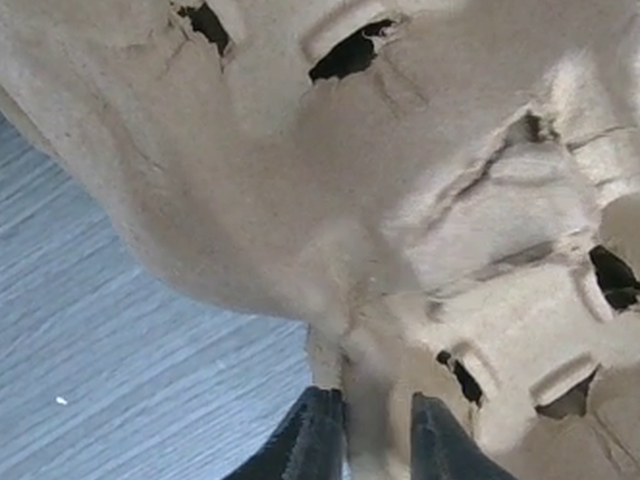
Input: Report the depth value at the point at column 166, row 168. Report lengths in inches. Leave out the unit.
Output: 4.9
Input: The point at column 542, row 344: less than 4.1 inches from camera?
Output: No
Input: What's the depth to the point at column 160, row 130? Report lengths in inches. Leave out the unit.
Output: 4.8
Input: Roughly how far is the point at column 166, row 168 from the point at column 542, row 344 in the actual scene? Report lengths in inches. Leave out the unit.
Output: 4.4
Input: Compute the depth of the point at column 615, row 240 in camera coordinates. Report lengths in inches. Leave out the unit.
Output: 6.9
